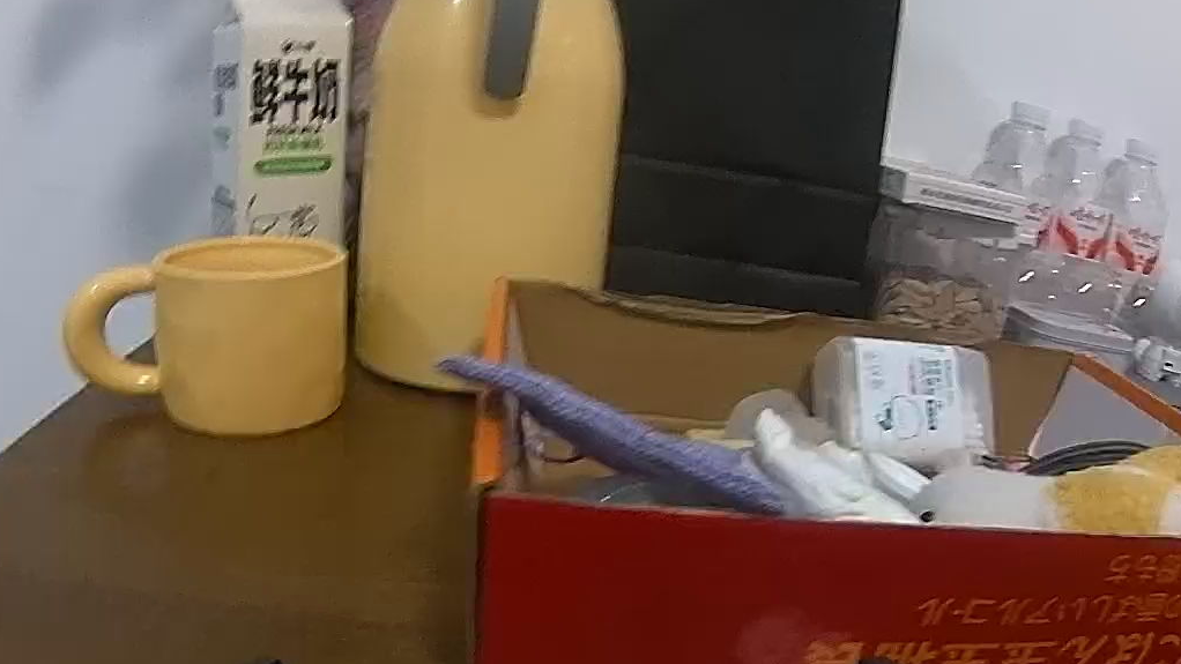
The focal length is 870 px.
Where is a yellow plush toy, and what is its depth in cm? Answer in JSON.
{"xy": [1164, 490], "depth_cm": 24.1}
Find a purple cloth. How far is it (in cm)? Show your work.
Position in the image: (611, 438)
Edges: (438, 364), (785, 504)
Span in the image = sqrt((785 - 438)**2 + (504 - 364)**2) = 374 px
Actual span ~ 9.7 cm
Depth = focal length * actual span / span in the image = 870 * 9.7 / 374 = 22.6 cm
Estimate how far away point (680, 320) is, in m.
0.41
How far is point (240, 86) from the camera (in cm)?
45.6
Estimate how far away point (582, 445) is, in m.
0.22
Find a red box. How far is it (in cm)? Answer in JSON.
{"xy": [606, 610], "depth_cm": 21.1}
